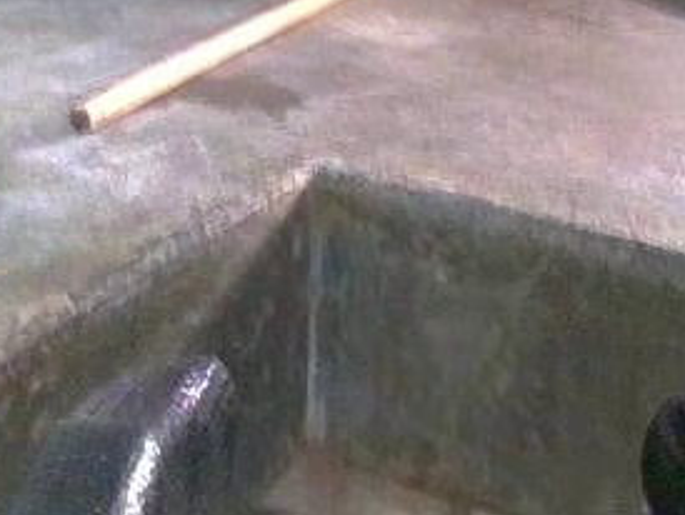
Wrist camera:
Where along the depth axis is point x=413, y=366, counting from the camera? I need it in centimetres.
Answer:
23 centimetres
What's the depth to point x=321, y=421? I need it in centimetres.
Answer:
25 centimetres
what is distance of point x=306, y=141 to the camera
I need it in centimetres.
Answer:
24 centimetres
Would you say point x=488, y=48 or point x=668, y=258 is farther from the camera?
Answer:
point x=488, y=48
